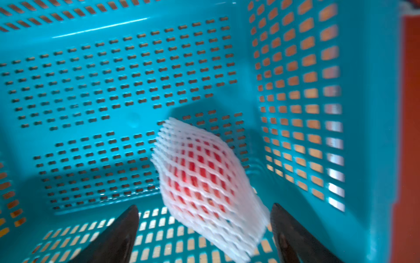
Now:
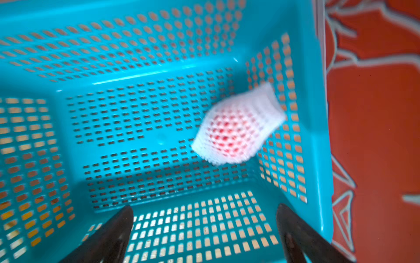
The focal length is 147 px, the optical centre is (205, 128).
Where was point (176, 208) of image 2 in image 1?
[156, 209]
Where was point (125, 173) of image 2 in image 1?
[89, 165]
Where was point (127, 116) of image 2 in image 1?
[85, 89]
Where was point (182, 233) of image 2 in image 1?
[158, 246]
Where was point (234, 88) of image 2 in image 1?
[231, 47]
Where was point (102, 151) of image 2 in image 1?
[55, 137]
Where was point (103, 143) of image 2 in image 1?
[56, 127]
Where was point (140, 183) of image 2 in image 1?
[109, 178]
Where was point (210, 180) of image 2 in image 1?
hidden
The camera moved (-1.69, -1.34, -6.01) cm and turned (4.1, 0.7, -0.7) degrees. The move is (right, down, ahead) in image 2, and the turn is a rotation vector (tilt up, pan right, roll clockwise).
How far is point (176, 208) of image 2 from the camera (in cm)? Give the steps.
Match in image 1: (156, 209)
Lens distortion: small, but non-square pixels can throw off triangulation
Depth by eye ≈ 22.5 cm
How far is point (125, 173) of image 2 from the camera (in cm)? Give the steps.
Match in image 1: (89, 165)
Lens distortion: small
Corrected for the turn = (89, 165) rotated by (-4.1, -0.7, 0.7) degrees = (83, 175)
Shift in x = 83 − 125 = -42 px
Pixels from centre = 83 − 205 = -122 px
Depth = (focal length × move right − pixels from centre × move ahead) / shift = (147 × (-1.69) − (-122) × (-6.01)) / (-42) = (-248.43 − 733.22) / (-42) = -981.65 / (-42) = 23.4 cm
